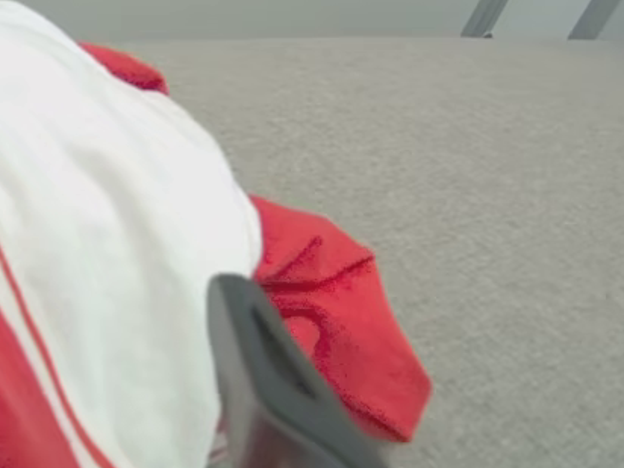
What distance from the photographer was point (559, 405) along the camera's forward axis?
23.9 cm

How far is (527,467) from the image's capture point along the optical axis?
21.2cm

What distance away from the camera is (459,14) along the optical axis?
118.6 cm

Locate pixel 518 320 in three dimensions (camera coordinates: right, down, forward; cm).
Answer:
(6.3, 2.8, 26.7)

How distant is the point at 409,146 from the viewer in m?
0.35

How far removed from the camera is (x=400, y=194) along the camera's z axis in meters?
0.31

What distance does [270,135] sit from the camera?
1.036ft

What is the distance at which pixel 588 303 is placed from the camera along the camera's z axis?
29.2 centimetres

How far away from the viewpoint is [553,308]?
28.1 centimetres

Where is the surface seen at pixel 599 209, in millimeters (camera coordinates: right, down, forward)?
(115, -10, 362)

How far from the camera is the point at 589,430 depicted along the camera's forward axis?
235 mm
